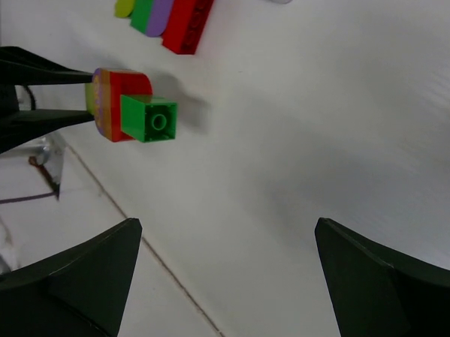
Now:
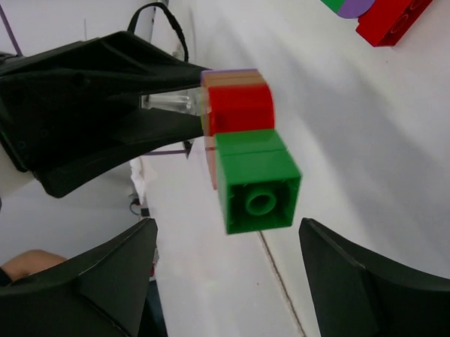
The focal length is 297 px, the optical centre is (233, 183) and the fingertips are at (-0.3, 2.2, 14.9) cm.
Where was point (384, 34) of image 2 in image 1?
[180, 44]
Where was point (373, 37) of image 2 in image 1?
[175, 48]
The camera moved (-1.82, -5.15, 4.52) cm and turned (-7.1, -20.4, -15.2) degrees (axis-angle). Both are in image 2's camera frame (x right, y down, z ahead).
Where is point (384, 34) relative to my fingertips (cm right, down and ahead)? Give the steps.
Match in image 1: (180, 44)
Lens distortion: small
With the camera's turn undone = (180, 44) rotated by (7.1, 20.4, 15.2) degrees = (333, -3)
Shift in x = 333 - 384 = -51 px
Pixels from centre = 333 - 233 = 100 px
Depth = (focal length · move right - pixels from centre · move ahead) / shift = (297 · (-1.82) - 100 · 4.52) / (-51) = (-540.54 - 452) / (-51) = -992.54 / (-51) = 19.5 cm
Right of the camera ≈ 10.1 cm
Down from the camera ≈ -9.9 cm
Offset = (right, down, depth) - fingertips = (10.1, -9.9, 19.5) - (-0.3, 2.2, 14.9) = (10.4, -12.1, 4.6) cm
Between the fingers? no
